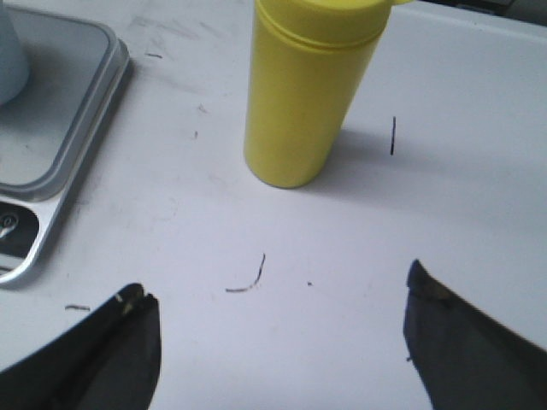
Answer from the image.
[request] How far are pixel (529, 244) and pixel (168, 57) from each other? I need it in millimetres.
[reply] 319
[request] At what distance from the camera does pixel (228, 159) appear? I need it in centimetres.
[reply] 31.9
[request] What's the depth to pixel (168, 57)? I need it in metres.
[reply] 0.355
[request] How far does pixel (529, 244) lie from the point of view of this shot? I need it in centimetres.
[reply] 31.6
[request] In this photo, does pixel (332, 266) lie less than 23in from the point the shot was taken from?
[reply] yep
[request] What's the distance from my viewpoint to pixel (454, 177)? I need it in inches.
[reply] 13.2
